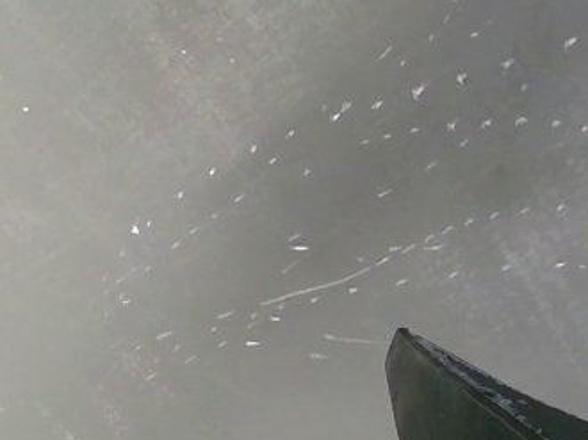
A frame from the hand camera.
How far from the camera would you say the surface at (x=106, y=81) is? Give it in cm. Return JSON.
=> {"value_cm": 22.0}
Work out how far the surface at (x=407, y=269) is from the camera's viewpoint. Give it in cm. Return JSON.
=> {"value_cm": 22.4}
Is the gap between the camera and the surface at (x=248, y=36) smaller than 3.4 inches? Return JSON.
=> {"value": false}
